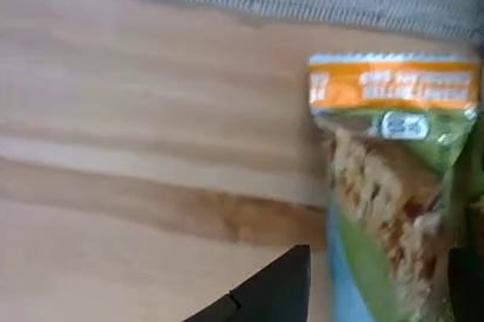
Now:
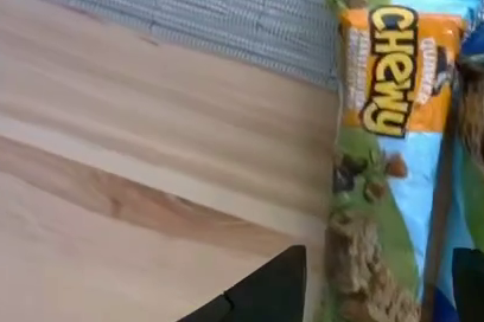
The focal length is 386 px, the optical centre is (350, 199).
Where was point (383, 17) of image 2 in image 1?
out of view
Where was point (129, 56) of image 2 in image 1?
[228, 47]
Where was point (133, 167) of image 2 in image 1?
[247, 180]
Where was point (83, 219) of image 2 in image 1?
[196, 249]
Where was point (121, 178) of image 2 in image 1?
[234, 194]
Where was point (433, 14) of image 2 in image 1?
out of view
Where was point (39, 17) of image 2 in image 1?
[111, 17]
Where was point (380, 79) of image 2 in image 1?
out of view
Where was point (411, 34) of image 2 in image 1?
out of view
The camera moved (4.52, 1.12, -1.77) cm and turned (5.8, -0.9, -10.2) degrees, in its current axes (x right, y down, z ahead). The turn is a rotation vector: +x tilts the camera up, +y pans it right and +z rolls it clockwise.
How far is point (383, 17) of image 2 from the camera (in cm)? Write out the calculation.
Same point in image 1: out of view, so can't triangulate
Estimated depth ≈ 9.8 cm
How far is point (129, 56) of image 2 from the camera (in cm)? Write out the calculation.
Same point in image 1: (228, 47)
Lens distortion: small
Without the rotation = (228, 47) rotated by (-5.8, 0.9, 10.2) degrees = (263, 73)
Shift in x = 263 − 129 = 134 px
Pixels from centre = 263 − 350 = -87 px
Depth = (focal length × move right − pixels from centre × move ahead) / shift = (386 × 4.52 − (-87) × (-1.77)) / 134 = (1744.72 − 153.99) / 134 = 1590.73 / 134 = 11.9 cm
